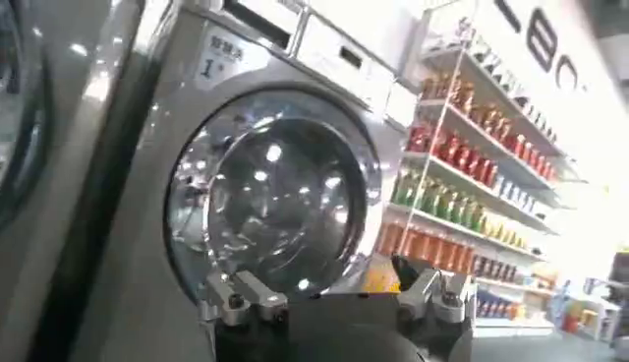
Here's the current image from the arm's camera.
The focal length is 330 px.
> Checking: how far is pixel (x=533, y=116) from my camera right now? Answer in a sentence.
The estimated depth of pixel (x=533, y=116) from the camera is 9 feet.
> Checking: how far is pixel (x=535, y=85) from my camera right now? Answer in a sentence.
The estimated depth of pixel (x=535, y=85) from the camera is 11 feet.
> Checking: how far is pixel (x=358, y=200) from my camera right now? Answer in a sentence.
The estimated depth of pixel (x=358, y=200) from the camera is 3 feet.
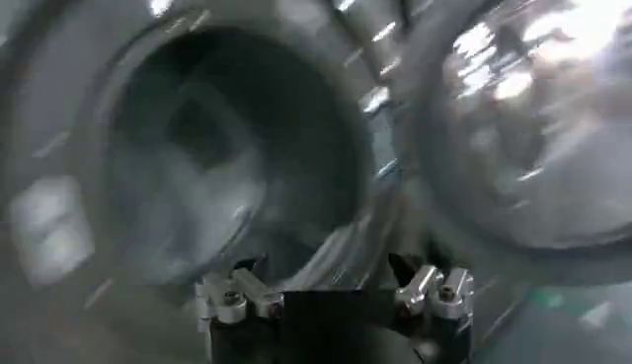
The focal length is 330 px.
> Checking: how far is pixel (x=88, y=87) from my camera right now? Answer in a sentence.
The estimated depth of pixel (x=88, y=87) from the camera is 1 foot.
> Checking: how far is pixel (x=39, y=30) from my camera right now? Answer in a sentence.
The estimated depth of pixel (x=39, y=30) from the camera is 1 foot.
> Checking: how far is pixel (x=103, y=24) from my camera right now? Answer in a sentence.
The estimated depth of pixel (x=103, y=24) from the camera is 1 foot.
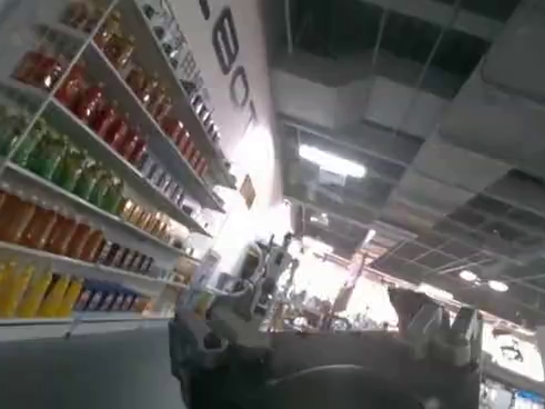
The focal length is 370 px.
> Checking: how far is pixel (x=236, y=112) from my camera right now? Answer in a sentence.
The estimated depth of pixel (x=236, y=112) from the camera is 16 feet.
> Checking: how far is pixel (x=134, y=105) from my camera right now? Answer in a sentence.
The estimated depth of pixel (x=134, y=105) from the camera is 7 feet.
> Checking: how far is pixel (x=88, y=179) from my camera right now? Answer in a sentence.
The estimated depth of pixel (x=88, y=179) from the camera is 7 feet.
